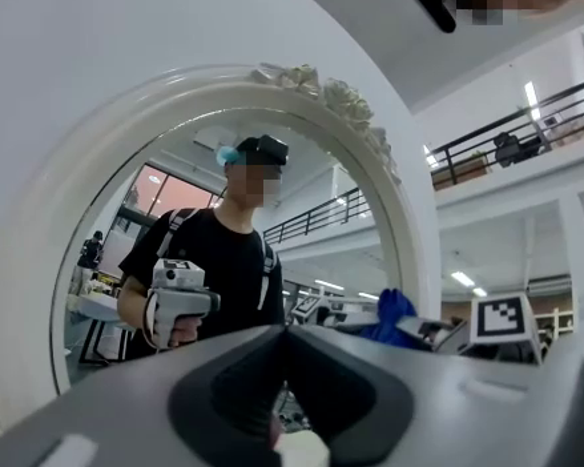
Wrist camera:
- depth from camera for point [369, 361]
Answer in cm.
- 6.8 centimetres
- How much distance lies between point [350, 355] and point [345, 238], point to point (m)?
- 3.426 metres
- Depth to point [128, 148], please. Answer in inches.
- 5.2 inches
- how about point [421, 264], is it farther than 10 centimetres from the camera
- Yes
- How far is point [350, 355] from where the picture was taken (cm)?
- 7.4 centimetres
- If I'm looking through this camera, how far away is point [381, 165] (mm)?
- 322 millimetres
